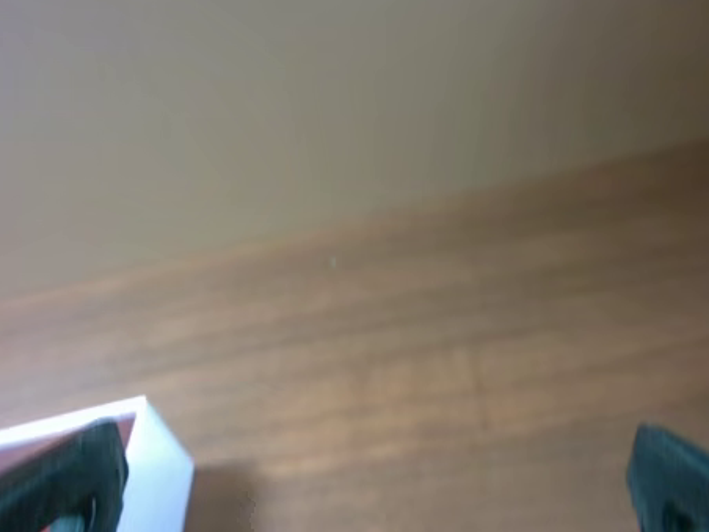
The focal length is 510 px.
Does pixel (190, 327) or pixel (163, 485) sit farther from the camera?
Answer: Comparing pixel (190, 327) with pixel (163, 485), the object at greater depth is pixel (190, 327).
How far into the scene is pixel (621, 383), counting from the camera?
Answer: The z-distance from the camera to pixel (621, 383) is 405 mm.
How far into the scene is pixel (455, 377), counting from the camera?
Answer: Along the camera's viewing axis, pixel (455, 377) is 452 mm out.
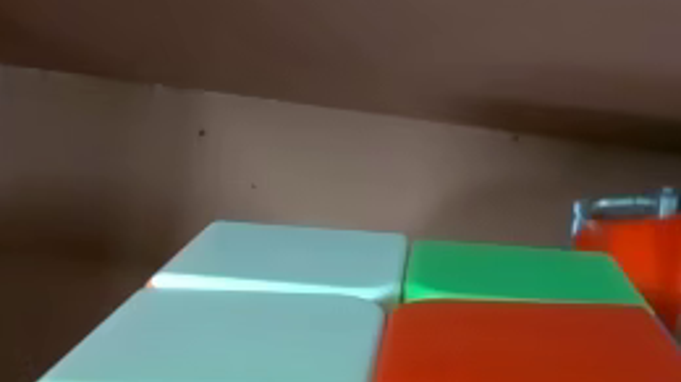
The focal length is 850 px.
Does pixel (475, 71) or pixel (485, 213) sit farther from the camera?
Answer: Comparing pixel (475, 71) with pixel (485, 213), the object at greater depth is pixel (485, 213).
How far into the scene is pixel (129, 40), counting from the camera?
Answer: The z-distance from the camera to pixel (129, 40) is 154 mm.
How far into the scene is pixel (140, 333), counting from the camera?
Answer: Along the camera's viewing axis, pixel (140, 333) is 72 mm out.
